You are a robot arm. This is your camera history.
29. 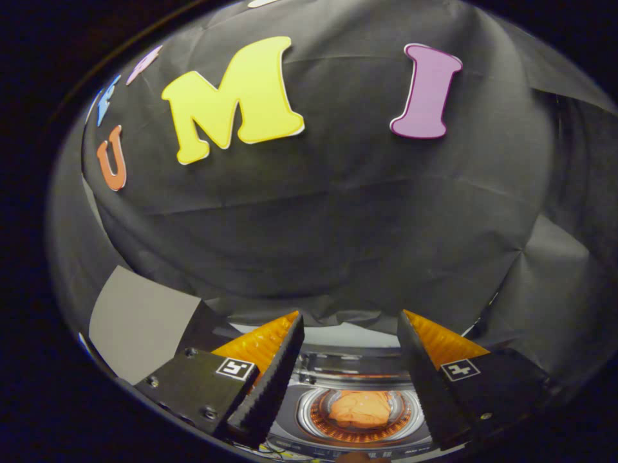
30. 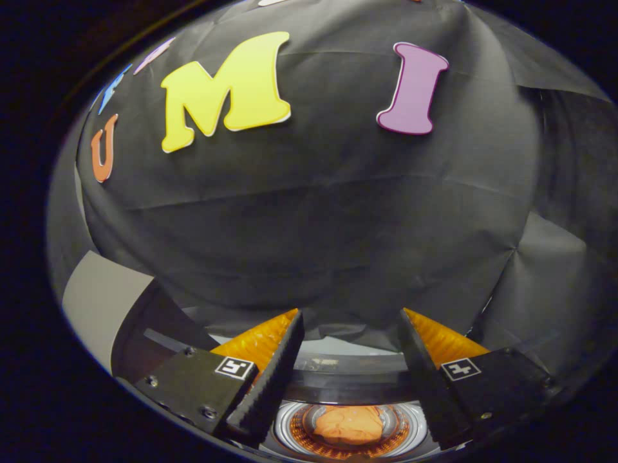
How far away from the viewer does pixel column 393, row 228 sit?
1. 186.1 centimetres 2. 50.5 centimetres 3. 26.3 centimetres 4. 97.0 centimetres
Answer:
2.
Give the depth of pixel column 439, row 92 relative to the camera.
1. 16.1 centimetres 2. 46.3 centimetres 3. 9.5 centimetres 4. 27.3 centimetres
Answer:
4.
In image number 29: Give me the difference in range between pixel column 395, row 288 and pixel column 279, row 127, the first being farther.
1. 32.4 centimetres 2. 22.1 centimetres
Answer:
1.
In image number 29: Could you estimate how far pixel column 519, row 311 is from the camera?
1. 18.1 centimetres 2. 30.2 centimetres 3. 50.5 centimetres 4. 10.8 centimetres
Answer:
2.
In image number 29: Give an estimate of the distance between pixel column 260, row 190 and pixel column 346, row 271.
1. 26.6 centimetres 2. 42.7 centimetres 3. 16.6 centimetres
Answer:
2.
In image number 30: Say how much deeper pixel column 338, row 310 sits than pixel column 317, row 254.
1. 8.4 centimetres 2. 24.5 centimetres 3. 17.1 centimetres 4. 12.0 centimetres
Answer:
3.
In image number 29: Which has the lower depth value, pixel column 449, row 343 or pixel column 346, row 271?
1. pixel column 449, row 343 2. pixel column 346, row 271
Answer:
1.
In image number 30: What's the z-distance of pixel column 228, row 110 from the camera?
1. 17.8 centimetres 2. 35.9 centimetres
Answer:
2.
